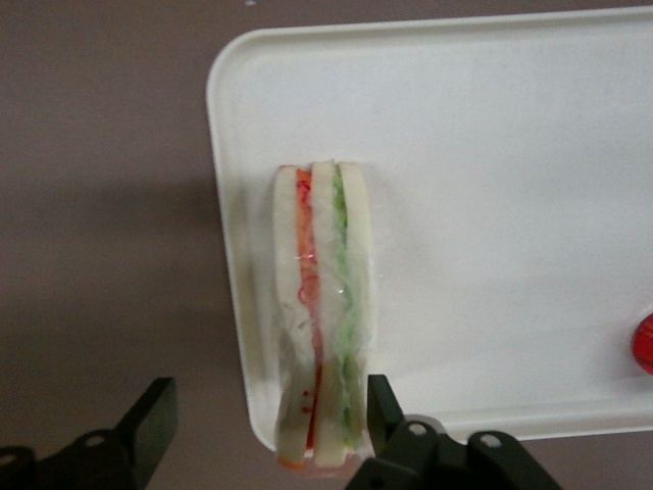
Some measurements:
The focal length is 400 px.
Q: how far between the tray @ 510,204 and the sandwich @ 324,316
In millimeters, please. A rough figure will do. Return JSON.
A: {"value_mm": 147}
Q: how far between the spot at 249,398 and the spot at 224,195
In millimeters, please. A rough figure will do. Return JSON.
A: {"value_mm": 136}
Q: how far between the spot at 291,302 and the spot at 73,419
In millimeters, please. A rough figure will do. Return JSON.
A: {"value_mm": 216}
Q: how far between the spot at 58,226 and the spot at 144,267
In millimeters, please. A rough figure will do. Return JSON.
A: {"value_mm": 56}
